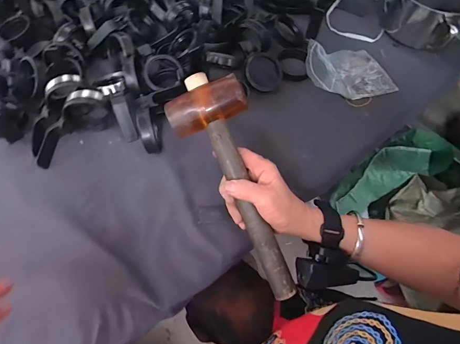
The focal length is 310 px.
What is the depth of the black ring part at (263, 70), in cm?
53.4
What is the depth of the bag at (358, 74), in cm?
53.5
